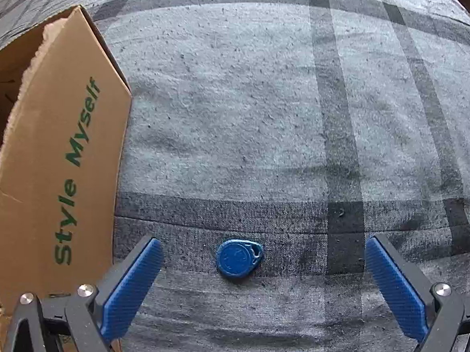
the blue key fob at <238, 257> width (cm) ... 3.2
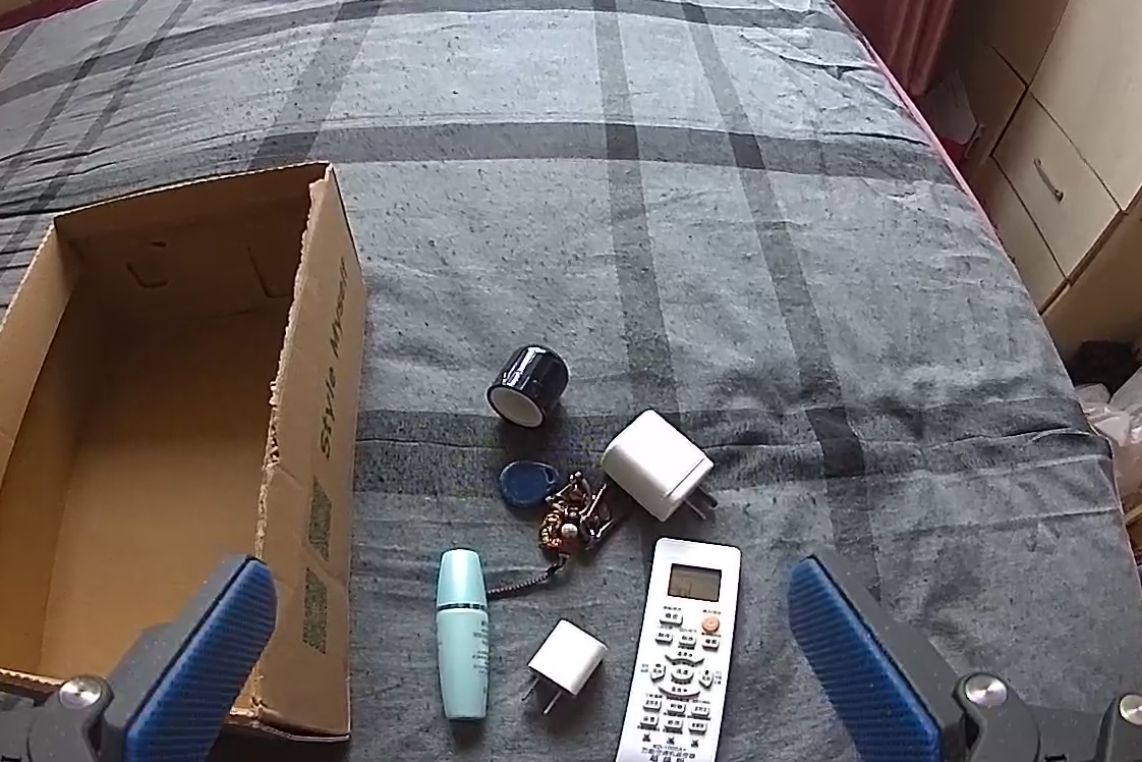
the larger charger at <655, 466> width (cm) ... 5.7
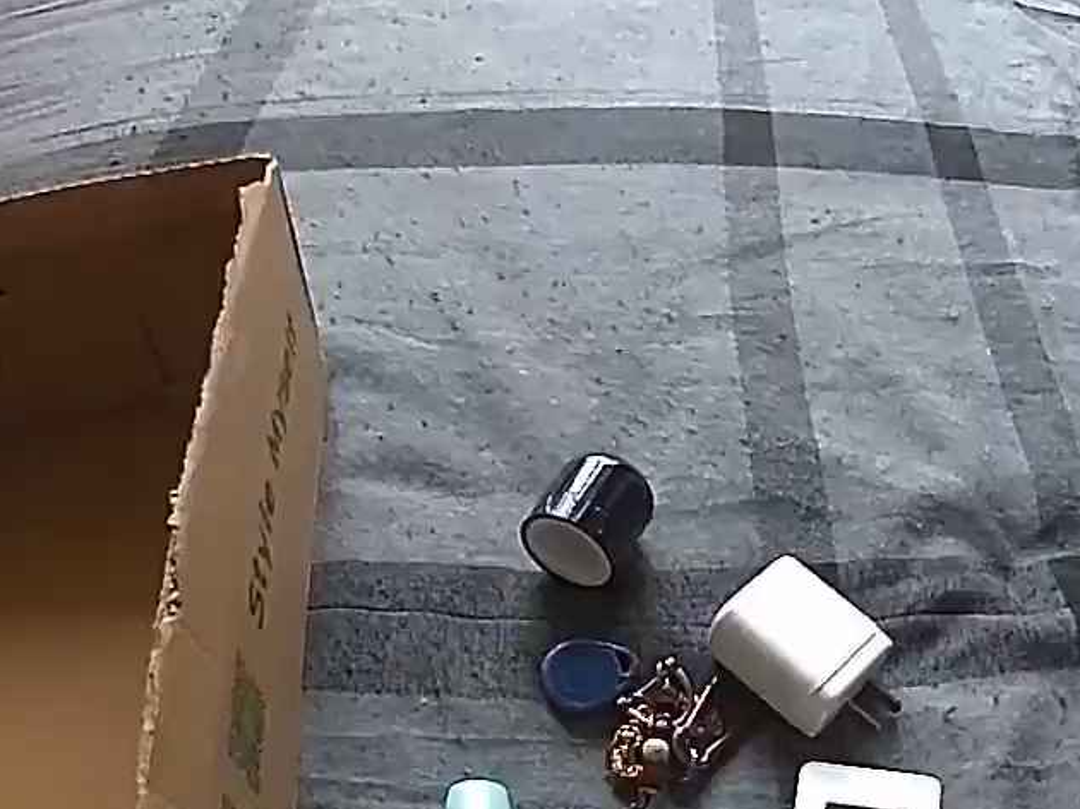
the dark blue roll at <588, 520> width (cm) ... 3.8
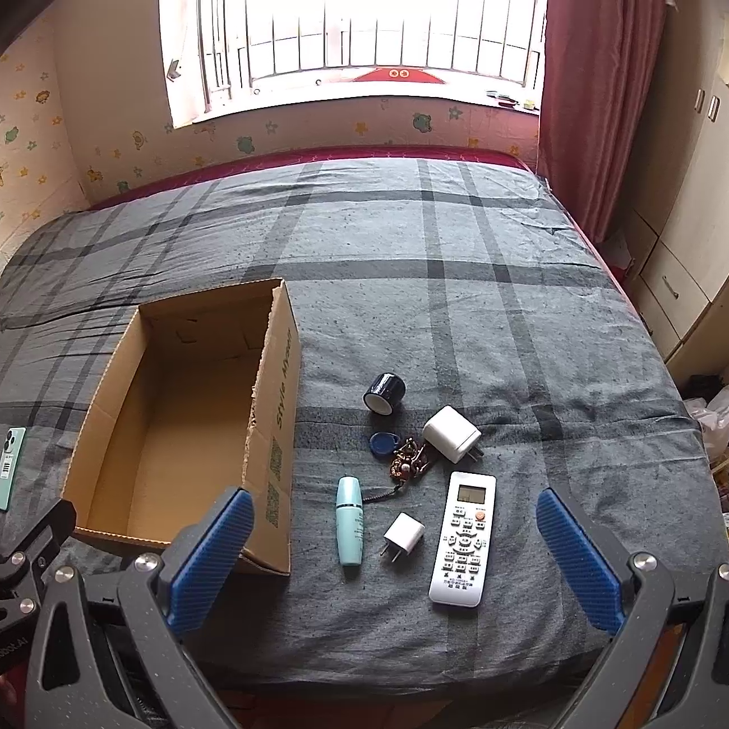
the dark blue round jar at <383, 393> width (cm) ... 3.7
